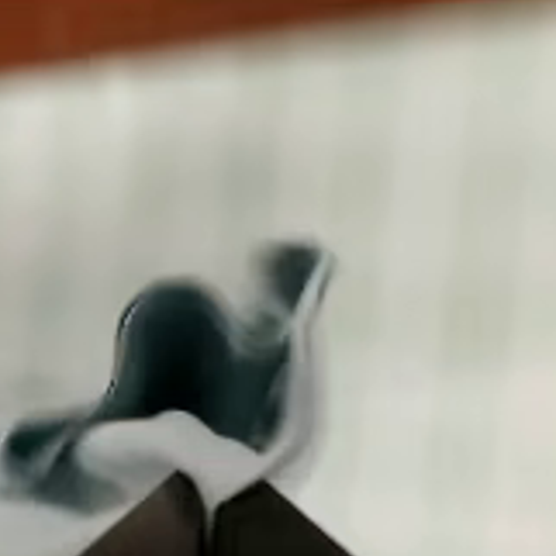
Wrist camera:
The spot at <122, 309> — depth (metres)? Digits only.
0.573
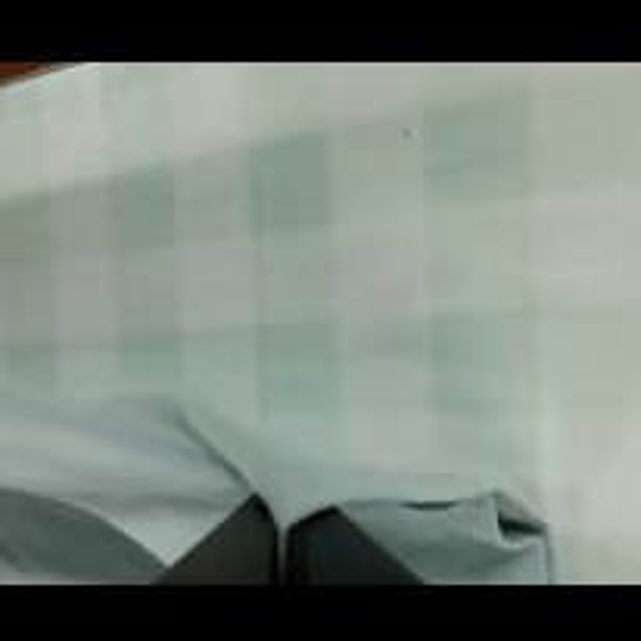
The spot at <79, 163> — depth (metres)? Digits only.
0.374
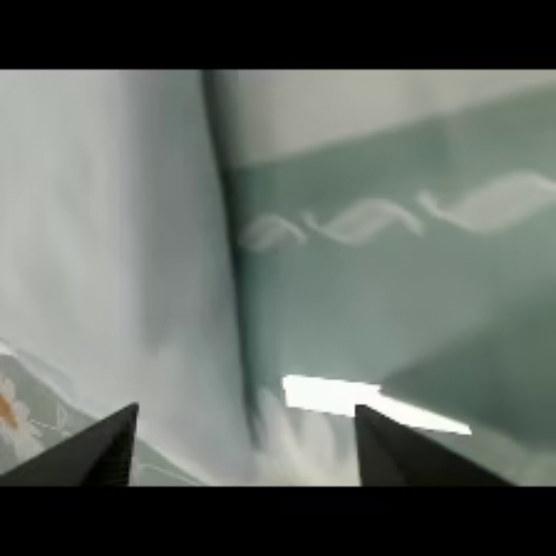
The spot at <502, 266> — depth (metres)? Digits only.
0.127
